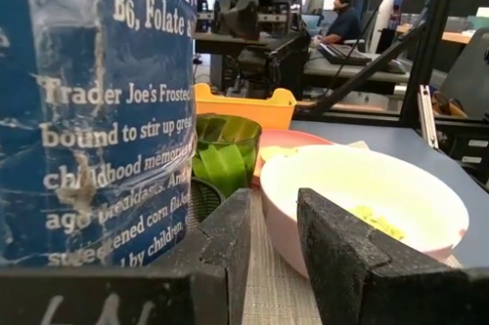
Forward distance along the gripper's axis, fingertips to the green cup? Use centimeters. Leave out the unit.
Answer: 28.0
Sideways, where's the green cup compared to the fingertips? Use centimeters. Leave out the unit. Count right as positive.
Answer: -3.4
